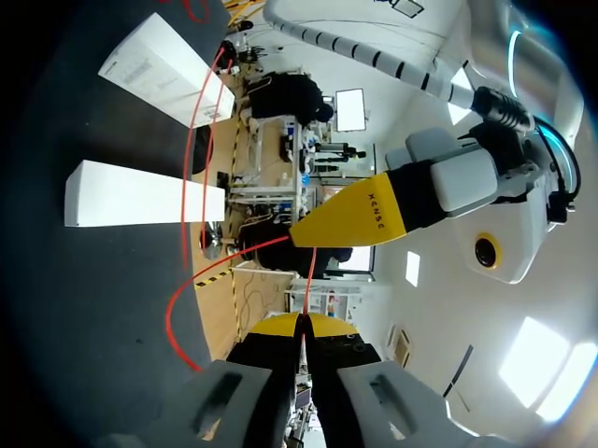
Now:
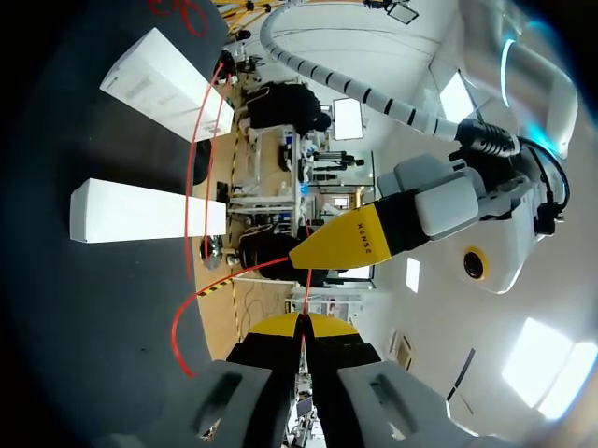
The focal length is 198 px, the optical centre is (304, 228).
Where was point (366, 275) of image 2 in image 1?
[366, 268]
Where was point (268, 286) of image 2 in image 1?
[268, 276]
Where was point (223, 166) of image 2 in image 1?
[224, 156]
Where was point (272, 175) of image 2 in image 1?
[273, 165]
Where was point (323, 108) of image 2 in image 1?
[326, 99]
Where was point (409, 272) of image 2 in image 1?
[409, 265]
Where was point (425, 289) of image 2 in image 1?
[425, 283]
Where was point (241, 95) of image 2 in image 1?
[243, 85]
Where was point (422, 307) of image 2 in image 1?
[422, 301]
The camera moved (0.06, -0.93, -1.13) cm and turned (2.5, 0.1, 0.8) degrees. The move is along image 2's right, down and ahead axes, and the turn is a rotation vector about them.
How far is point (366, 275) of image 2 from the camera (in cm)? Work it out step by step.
Same point in image 1: (366, 268)
Lens distortion: small
With the camera's turn undone = (366, 268) rotated by (-2.5, -0.1, -0.8) degrees = (367, 276)
Parallax in x = 367 - 366 = 1 px, too small to triangulate
Estimated depth ≈ 573.3 cm
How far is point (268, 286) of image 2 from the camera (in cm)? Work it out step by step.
Same point in image 1: (268, 276)
Lens distortion: small
With the camera's turn undone = (268, 276) rotated by (-2.5, -0.1, -0.8) degrees = (268, 286)
Parallax in x = 268 - 268 = 0 px, too small to triangulate
Estimated depth ≈ 320.3 cm
